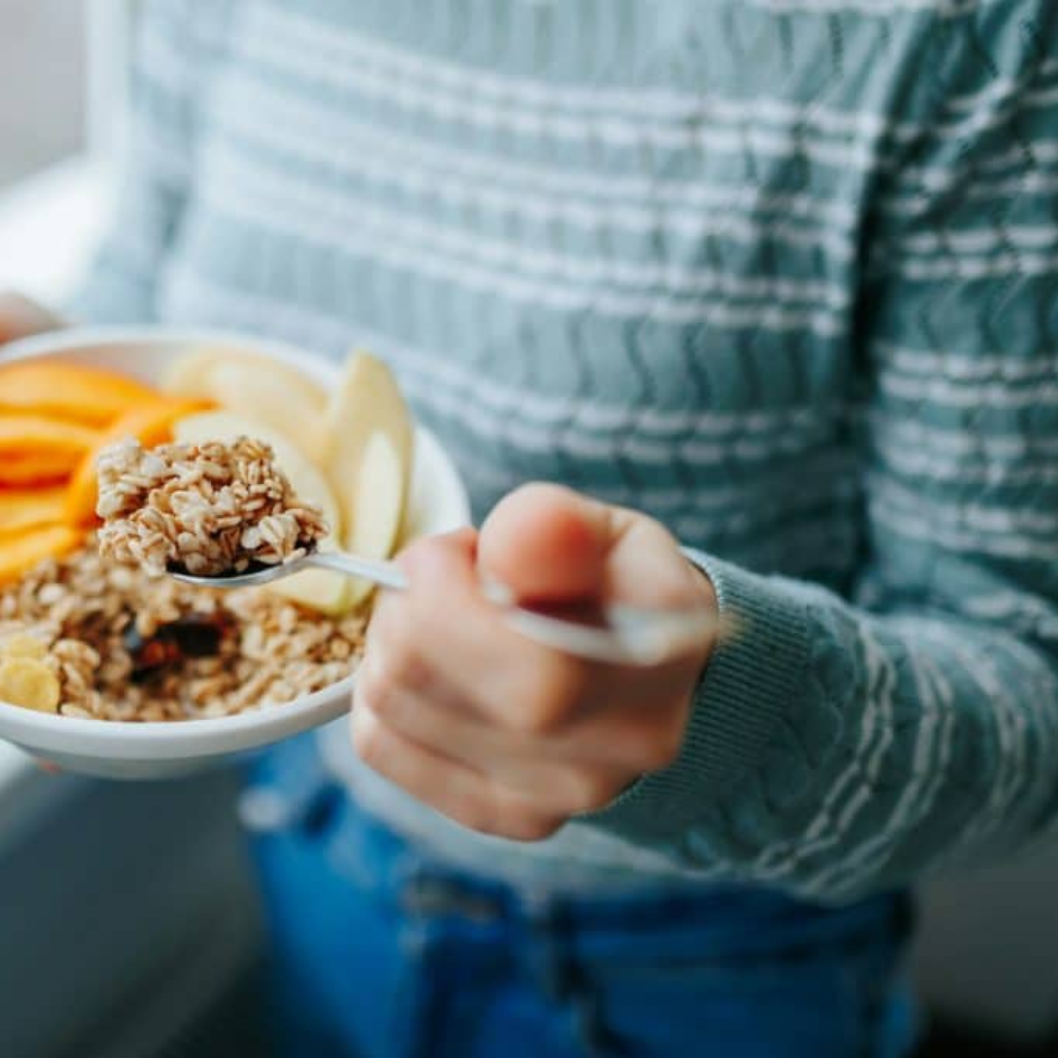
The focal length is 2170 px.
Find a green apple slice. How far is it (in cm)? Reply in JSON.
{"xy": [354, 444], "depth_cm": 57.4}
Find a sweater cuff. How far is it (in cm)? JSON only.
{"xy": [722, 709], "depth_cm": 50.8}
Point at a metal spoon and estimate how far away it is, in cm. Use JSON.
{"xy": [540, 629], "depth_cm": 44.6}
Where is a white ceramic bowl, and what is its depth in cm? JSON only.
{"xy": [67, 729], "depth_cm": 50.2}
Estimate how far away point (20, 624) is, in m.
0.556
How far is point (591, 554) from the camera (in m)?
0.454
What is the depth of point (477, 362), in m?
0.625
